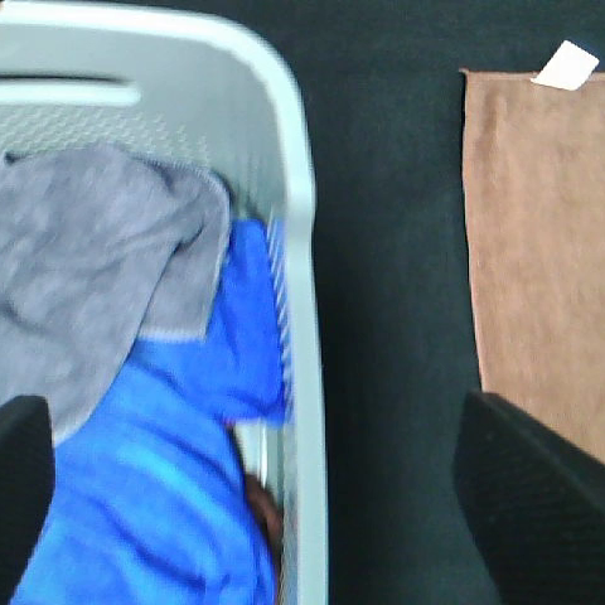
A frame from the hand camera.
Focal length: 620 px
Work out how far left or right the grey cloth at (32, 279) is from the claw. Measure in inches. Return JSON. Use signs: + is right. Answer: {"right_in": -4.9}
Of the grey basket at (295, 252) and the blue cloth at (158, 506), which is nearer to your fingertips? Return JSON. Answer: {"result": "grey basket"}
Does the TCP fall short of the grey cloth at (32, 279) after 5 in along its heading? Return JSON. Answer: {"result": true}
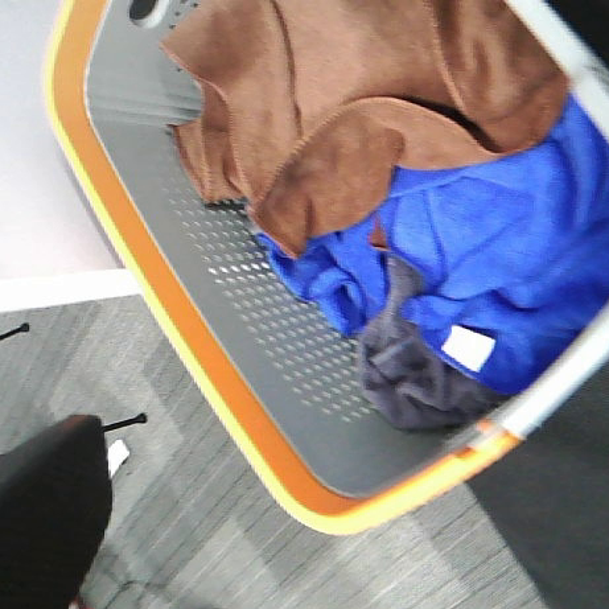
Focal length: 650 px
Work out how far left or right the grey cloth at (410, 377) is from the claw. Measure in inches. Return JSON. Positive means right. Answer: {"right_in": 1.3}
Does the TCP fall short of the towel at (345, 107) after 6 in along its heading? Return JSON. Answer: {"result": true}
